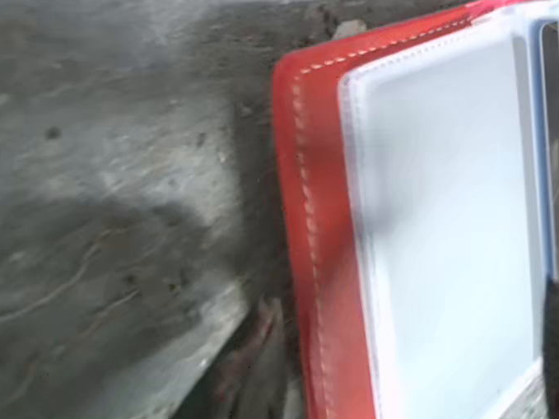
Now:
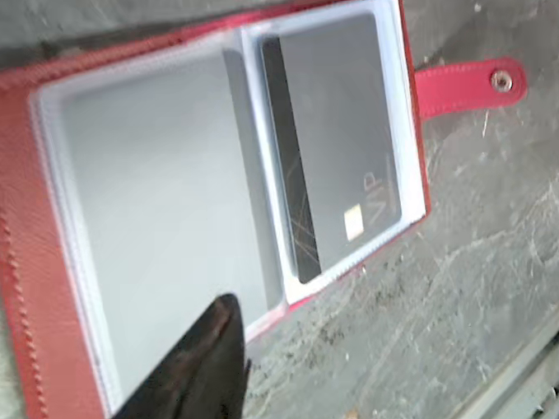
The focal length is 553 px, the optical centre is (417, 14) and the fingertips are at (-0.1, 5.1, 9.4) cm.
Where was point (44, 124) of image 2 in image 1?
[351, 118]
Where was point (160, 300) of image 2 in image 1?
[443, 352]
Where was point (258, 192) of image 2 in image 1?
[532, 215]
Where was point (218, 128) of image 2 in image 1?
[503, 132]
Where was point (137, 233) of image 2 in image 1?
[429, 261]
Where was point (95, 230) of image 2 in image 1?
[385, 256]
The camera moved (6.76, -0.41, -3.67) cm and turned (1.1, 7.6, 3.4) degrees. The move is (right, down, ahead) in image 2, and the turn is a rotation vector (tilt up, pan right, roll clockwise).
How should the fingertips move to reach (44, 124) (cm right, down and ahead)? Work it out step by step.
Same point in image 1: (351, 118)
Lens distortion: small
Corrected for the turn = (351, 118) rotated by (-1.1, -7.6, -3.4) degrees = (281, 138)
Disparity in x = 281 - 44 = 237 px
Pixels from centre = 281 - 417 = -136 px
Depth = (focal length * move right - pixels from centre * move ahead) / disparity = (553 * 6.76 - (-136) * (-3.67)) / 237 = (3738.28 - 499.12) / 237 = 3239.16 / 237 = 13.7 cm
Right of the camera = (x - centre x) * depth / focal length = (44 - 417) * 13.7 / 553 = -9.2 cm
Down from the camera = (y - centre y) * depth / focal length = (124 - 14) * 13.7 / 553 = 2.7 cm
Offset = (right, down, depth) - fingertips = (-9.2, 2.7, 13.7) - (-0.1, 5.1, 9.4) = (-9.1, -2.4, 4.3) cm
Would the fingertips close on that exact spot? no
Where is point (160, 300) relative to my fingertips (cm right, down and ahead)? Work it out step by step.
Same point in image 1: (443, 352)
Lens distortion: small
Corrected for the turn = (443, 352) rotated by (-1.1, -7.6, -3.4) degrees = (390, 367)
Disparity in x = 390 - 160 = 230 px
Pixels from centre = 390 - 417 = -27 px
Depth = (focal length * move right - pixels from centre * move ahead) / disparity = (553 * 6.76 - (-27) * (-3.67)) / 230 = (3738.28 - 99.09) / 230 = 3639.19 / 230 = 15.8 cm
Right of the camera: about -7.3 cm
Down from the camera: about 7.6 cm
Offset = (right, down, depth) - fingertips = (-7.3, 7.6, 15.8) - (-0.1, 5.1, 9.4) = (-7.2, 2.5, 6.4) cm
Would the fingertips close on that exact spot? no
